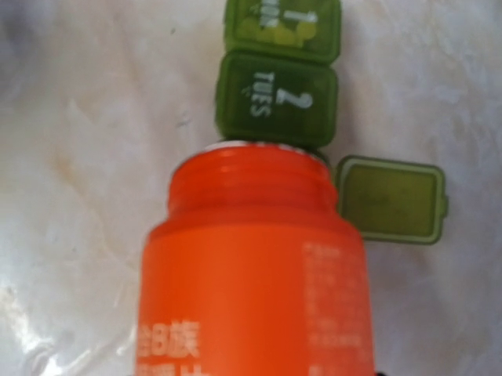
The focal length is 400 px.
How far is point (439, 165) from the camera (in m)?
0.17
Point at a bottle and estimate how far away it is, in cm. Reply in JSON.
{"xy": [255, 289], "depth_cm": 6.5}
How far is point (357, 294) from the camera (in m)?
0.07
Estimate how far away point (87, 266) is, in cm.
14.1
